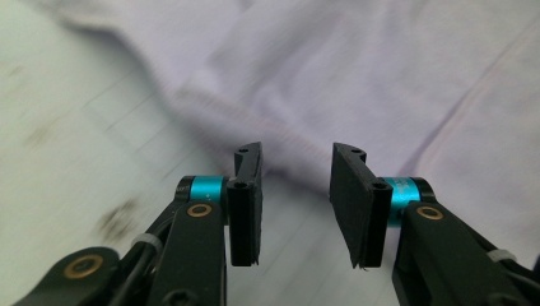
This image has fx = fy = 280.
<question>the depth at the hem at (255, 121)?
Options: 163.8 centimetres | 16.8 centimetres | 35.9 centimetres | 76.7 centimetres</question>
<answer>16.8 centimetres</answer>
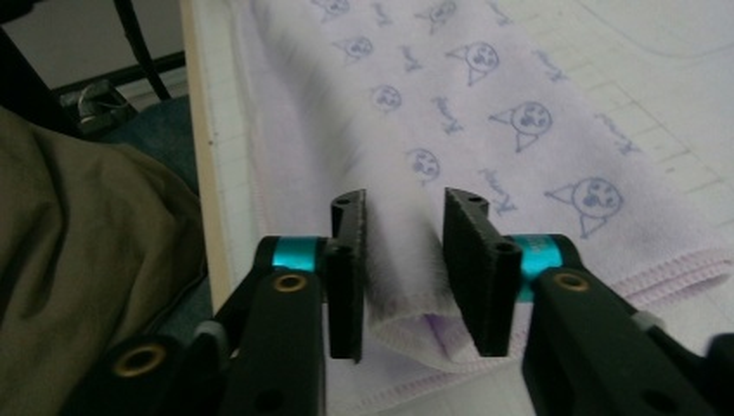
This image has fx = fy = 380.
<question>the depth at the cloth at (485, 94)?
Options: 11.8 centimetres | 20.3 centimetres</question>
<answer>20.3 centimetres</answer>
